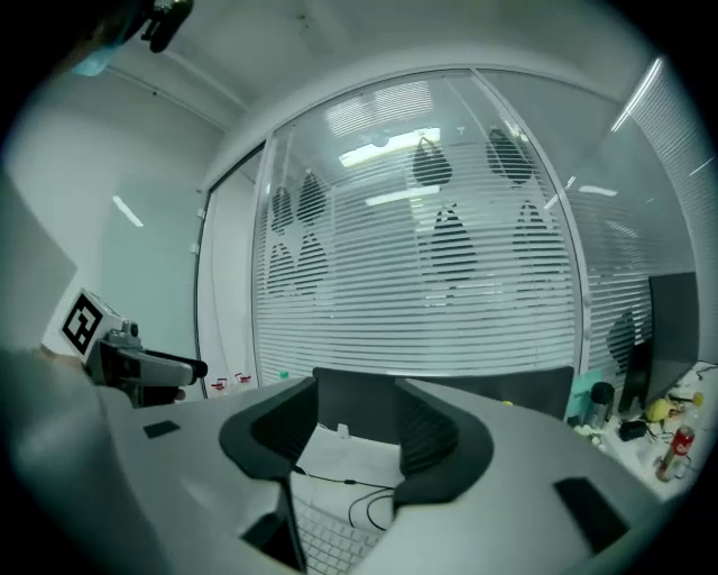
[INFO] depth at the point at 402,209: 0.53 m
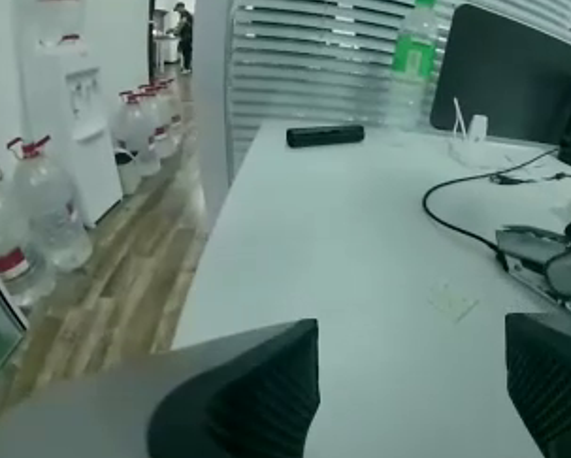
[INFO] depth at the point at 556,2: 0.29 m
